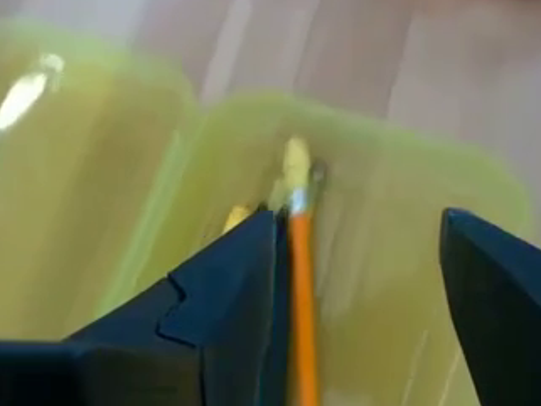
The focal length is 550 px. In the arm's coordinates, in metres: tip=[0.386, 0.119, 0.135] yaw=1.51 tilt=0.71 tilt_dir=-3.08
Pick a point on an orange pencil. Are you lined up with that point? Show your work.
Orange pencil: pixel (299, 288)
Going straight down, the gripper lands at: (348, 293)
Gap right in the picture ≈ -0.021 m
Gap up in the picture ≈ 0.002 m
Picture right, in the arm's axes = (cos(yaw), sin(yaw)) = (cos(1.51), sin(1.51)) = (0.061, 0.998)
Picture up, in the arm's axes = (-sin(yaw), cos(yaw)) = (-0.998, 0.061)
Move = gap right · picture right + gap up · picture up = -0.021 · (0.061, 0.998) + 0.002 · (-0.998, 0.061) = (-0.003, -0.021) m
New position = tip + move = (0.386, 0.119) + (-0.003, -0.021) = (0.383, 0.098) m
Distance to move = √((-0.003)² + (-0.021)²) = 0.021 m
Lined up (within 0.02 m)? 0.021 ≥ 0.02, so no
